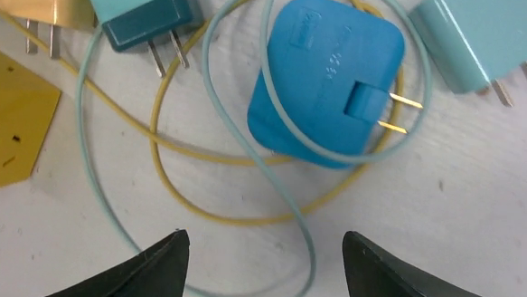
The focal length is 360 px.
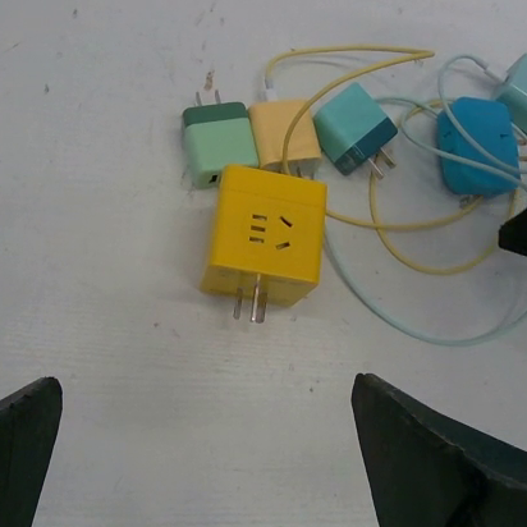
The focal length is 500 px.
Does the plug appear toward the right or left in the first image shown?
Left
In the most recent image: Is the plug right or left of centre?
Right
